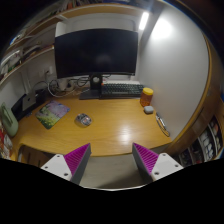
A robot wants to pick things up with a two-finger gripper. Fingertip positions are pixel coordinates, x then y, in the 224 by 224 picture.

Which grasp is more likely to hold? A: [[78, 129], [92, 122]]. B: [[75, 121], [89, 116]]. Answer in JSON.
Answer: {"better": "B", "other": "slips"}

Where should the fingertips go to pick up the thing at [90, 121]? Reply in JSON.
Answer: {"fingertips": [[81, 127], [93, 119]]}

